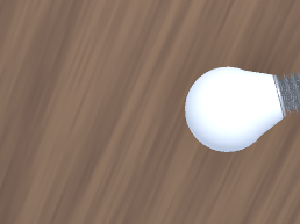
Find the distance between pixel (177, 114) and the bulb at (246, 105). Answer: ~64 millimetres
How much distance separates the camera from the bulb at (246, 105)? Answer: ~407 millimetres
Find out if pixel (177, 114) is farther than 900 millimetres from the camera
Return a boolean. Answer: false
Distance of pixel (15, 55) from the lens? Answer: ~460 millimetres
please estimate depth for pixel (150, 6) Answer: ~445 millimetres
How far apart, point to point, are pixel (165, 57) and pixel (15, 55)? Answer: ~90 millimetres
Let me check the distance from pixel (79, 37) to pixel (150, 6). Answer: ~47 millimetres
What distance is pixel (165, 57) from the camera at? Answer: ~451 millimetres
